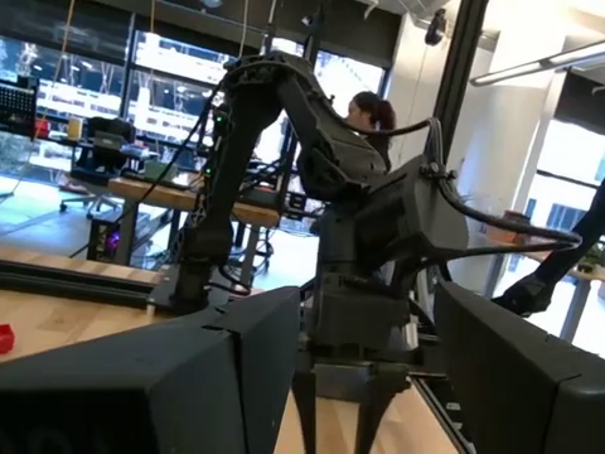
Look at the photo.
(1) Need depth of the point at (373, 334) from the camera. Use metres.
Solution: It's roughly 0.29 metres from the lens.
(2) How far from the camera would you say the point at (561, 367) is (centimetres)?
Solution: Roughly 6 centimetres.
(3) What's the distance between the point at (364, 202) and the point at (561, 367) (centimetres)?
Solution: Just about 28 centimetres.
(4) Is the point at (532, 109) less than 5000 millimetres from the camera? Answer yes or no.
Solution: Yes.
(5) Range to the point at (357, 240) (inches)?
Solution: Its depth is about 13 inches.
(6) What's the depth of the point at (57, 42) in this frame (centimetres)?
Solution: Around 379 centimetres.
